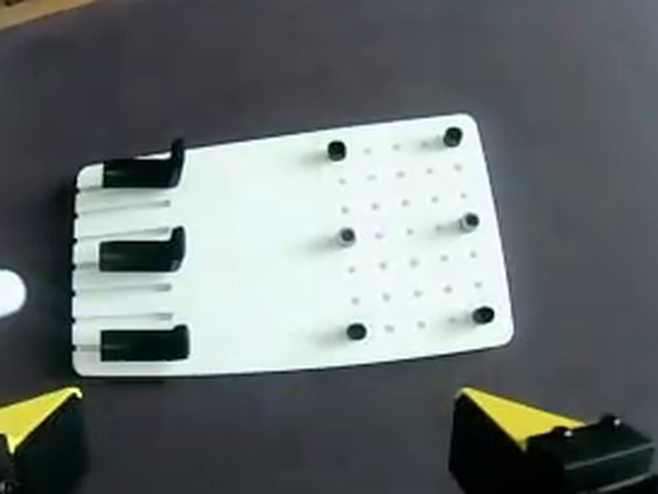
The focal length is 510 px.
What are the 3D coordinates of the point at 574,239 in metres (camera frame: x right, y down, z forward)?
(0.170, -0.003, 0.324)

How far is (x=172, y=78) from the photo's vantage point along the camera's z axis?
379mm

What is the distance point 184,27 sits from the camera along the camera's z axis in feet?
1.281

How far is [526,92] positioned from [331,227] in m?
0.181

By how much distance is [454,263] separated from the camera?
1.053 ft

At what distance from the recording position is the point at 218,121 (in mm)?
366

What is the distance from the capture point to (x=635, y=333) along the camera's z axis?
0.306 metres

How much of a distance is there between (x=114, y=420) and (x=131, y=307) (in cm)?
8.3

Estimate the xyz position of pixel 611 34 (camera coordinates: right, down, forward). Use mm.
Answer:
(244, -175, 359)

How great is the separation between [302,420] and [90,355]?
15.4 cm

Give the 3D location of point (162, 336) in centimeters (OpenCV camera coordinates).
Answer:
(-10.2, 5.6, 30.0)

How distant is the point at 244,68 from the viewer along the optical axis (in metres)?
0.375

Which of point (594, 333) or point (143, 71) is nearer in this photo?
point (594, 333)

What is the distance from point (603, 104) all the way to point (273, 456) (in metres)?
0.350

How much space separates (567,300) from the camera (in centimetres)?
31.6

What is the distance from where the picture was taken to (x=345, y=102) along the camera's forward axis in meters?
0.361

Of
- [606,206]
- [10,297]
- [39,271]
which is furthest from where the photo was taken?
[39,271]

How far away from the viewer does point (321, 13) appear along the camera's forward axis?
0.382 meters

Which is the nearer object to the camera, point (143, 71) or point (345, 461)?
point (345, 461)

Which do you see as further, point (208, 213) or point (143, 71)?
point (143, 71)

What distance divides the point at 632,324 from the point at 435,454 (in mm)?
162

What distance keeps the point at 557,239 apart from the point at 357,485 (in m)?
0.208

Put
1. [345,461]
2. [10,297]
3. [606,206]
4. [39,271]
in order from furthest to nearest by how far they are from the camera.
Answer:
[39,271] > [606,206] > [345,461] > [10,297]
